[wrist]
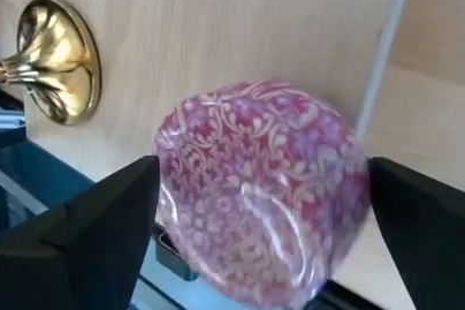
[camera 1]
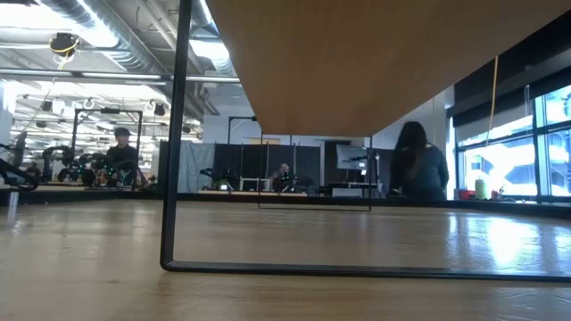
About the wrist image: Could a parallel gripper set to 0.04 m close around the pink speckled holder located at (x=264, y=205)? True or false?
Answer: false
